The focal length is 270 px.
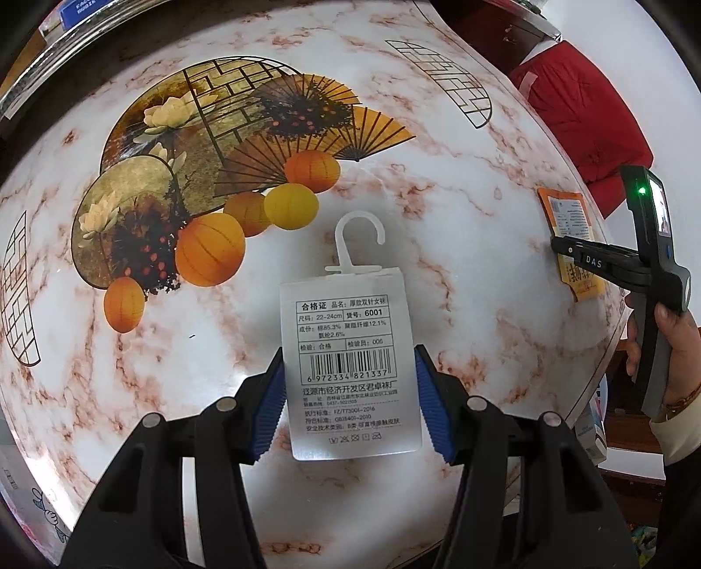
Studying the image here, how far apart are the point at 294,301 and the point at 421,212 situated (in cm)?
14.9

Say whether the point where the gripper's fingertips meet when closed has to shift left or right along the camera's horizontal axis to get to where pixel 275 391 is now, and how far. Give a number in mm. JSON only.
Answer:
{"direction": "left", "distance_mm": 27}

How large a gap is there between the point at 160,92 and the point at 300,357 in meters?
0.328

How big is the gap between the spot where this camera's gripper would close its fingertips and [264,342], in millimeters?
73

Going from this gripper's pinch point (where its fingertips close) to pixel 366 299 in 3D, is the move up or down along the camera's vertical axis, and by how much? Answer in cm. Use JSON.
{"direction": "up", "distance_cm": 2.9}

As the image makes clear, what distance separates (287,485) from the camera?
0.157 meters

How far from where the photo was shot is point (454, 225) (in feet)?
0.726

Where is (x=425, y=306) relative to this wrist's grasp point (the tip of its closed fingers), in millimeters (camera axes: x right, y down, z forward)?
(60, -18, 72)

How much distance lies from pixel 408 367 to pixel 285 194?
155 mm

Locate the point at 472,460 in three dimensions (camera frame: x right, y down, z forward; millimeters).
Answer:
(31, 43, 51)

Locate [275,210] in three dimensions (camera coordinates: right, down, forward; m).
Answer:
(-0.055, -0.057, 0.194)

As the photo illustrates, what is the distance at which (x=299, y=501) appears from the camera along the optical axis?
0.155 meters

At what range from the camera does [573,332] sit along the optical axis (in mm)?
231

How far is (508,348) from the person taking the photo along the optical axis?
21.0 centimetres

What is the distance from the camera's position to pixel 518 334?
21.5 centimetres

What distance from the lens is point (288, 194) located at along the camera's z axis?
19.8cm

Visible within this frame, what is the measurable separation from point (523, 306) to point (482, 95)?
29.4 centimetres

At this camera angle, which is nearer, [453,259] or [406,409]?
[406,409]

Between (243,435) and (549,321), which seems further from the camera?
(549,321)

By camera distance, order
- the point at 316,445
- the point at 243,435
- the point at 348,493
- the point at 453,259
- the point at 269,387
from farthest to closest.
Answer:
the point at 453,259 → the point at 348,493 → the point at 316,445 → the point at 269,387 → the point at 243,435

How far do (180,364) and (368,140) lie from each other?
243 mm

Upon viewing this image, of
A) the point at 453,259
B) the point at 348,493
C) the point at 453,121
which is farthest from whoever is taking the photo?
the point at 453,121

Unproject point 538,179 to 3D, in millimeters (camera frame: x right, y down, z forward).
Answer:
(243, -135, 261)

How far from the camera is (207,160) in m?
0.189

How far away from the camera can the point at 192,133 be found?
7.51 inches

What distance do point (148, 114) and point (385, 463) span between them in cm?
40.4

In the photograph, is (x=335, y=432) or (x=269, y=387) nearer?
(x=269, y=387)
